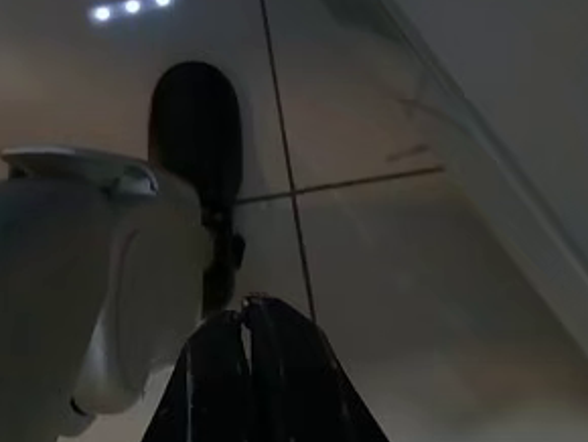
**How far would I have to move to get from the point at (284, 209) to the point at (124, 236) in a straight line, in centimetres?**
38.3

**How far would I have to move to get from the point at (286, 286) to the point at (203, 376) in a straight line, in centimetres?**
58.5

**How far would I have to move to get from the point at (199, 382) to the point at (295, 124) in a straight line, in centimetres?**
57.9

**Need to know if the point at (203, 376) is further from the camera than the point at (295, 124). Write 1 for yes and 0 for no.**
0

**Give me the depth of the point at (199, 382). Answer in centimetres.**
8.7

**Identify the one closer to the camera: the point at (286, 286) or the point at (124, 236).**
point at (124, 236)

